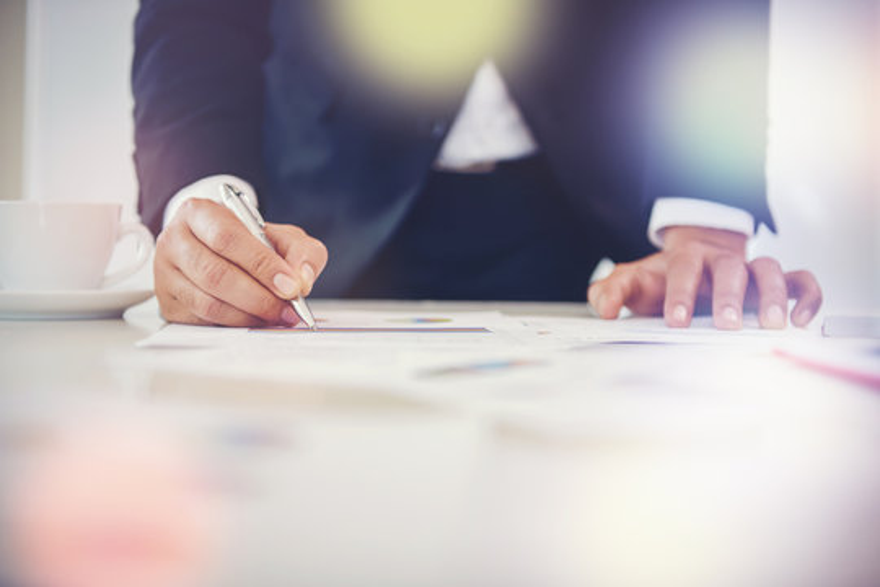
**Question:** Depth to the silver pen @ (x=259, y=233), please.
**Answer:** Around 19.6 in.

